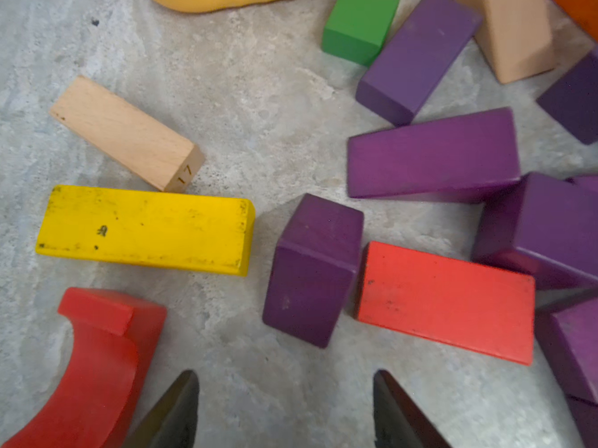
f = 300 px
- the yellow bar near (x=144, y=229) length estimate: 3.6 inches
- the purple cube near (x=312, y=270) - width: 1.2 inches
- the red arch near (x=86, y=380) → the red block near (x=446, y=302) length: 5.4 inches
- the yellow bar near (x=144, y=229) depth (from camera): 4.9 inches
